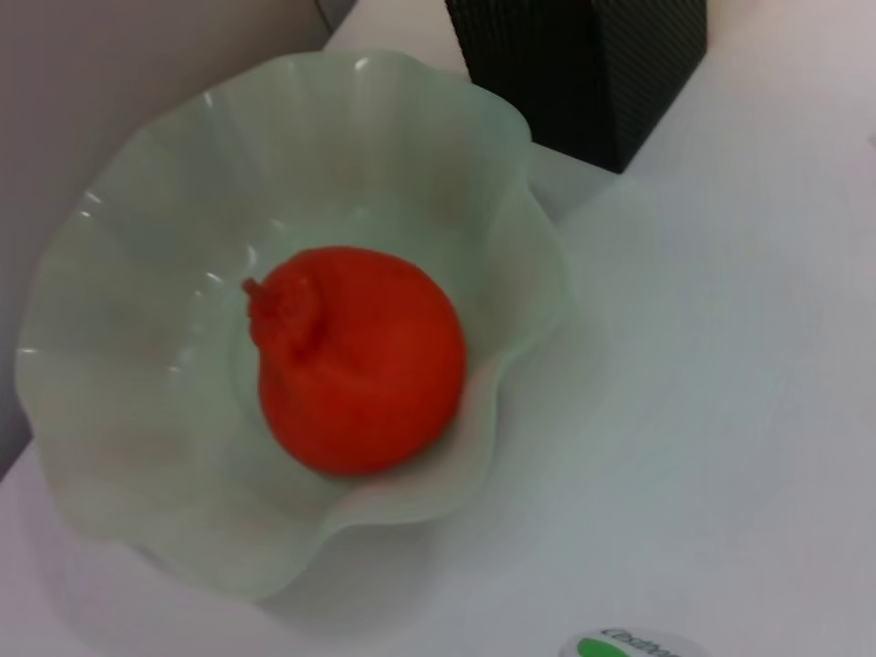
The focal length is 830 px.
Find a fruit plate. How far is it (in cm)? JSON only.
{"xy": [375, 151], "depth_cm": 35.5}
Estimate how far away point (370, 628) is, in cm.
29.4
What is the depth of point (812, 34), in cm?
34.7
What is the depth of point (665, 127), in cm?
34.9
